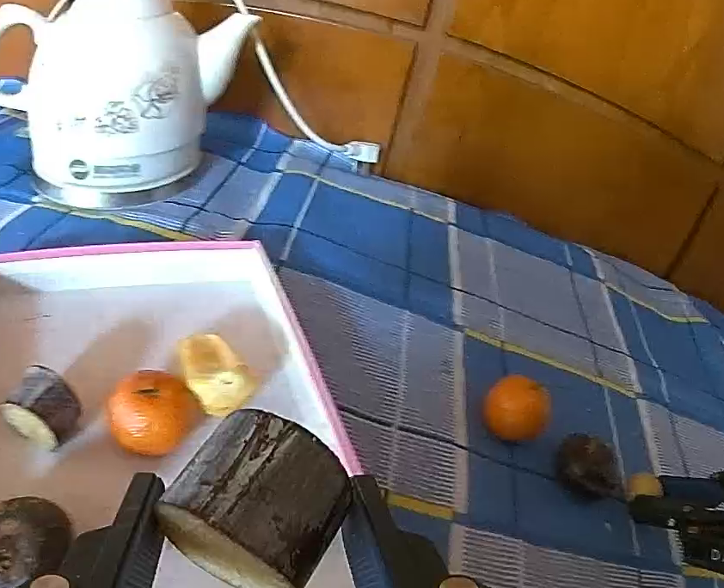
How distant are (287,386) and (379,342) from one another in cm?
8.3

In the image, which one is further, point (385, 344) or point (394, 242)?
point (394, 242)

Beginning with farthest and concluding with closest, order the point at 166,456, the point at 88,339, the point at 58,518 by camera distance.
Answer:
1. the point at 88,339
2. the point at 166,456
3. the point at 58,518

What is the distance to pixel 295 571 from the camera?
87mm

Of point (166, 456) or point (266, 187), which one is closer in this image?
point (166, 456)

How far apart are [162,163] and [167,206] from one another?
1.39 inches

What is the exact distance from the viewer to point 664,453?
0.352m

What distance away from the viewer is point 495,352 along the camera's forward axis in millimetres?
376

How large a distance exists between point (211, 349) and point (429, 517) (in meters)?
0.140

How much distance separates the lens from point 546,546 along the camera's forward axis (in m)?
0.256

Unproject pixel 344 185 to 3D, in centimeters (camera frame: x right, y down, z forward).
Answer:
(-1.5, -10.6, 50.8)

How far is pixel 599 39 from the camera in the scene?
0.466m

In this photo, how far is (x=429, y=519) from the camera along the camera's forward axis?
248 mm

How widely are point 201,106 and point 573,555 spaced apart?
41.3cm

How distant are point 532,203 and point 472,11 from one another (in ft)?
0.732

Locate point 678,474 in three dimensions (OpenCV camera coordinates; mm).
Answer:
(253, 127, 339)

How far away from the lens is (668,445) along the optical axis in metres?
0.360

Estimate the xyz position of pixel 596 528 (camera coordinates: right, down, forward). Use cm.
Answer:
(14.9, 13.4, 27.7)

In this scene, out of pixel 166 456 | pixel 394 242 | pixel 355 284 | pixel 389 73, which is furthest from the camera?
pixel 389 73

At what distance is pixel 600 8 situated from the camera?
17.56 inches

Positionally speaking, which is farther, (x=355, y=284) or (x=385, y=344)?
(x=355, y=284)

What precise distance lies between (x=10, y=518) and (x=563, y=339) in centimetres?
40.5

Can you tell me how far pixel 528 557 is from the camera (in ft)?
0.810
